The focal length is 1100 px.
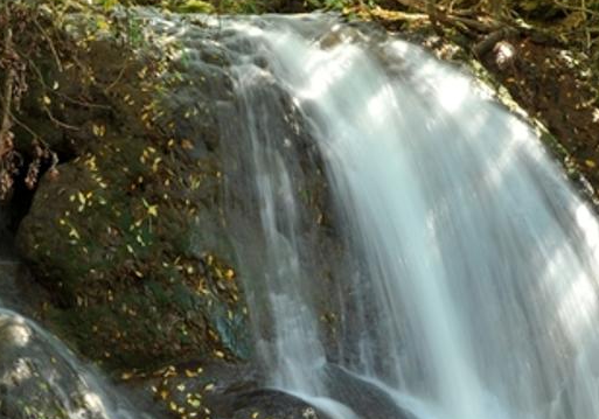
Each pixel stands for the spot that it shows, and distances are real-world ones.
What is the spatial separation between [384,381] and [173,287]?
1.50 m

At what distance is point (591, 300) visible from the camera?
26.2 feet

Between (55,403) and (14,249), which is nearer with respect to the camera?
(55,403)

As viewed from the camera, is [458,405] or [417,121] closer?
[458,405]

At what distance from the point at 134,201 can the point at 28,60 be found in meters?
1.06

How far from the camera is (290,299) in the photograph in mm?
6841

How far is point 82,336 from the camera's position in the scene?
6.28 m

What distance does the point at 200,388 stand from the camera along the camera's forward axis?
610 cm

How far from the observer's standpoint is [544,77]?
30.9 feet

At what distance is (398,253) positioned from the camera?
7.52 metres

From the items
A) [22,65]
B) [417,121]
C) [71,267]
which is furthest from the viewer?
[417,121]

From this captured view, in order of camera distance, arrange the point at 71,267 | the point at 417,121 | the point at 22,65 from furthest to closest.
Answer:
the point at 417,121 > the point at 71,267 > the point at 22,65

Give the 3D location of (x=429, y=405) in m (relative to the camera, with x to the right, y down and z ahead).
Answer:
(0.81, 1.23, 6.97)

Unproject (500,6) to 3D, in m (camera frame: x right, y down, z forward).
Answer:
(1.91, -1.94, 10.60)

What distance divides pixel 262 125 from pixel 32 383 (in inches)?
103

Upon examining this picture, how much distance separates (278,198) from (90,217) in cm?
128

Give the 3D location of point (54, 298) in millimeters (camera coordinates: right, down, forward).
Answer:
(-1431, 517, 6379)

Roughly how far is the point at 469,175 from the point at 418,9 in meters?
2.65

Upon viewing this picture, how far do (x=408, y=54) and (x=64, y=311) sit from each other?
394cm

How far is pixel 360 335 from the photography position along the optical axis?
7050 mm

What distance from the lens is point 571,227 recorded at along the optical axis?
327 inches

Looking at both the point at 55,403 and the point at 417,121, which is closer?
the point at 55,403

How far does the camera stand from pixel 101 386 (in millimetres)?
5941
